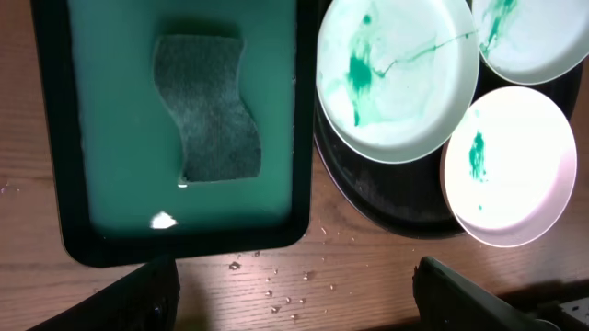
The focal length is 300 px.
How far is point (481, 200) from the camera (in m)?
0.354
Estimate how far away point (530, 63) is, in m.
0.345
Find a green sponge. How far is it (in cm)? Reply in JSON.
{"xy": [197, 59], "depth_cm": 22.2}
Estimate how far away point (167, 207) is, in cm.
26.0
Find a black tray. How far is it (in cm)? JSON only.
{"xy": [98, 252], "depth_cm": 23.6}
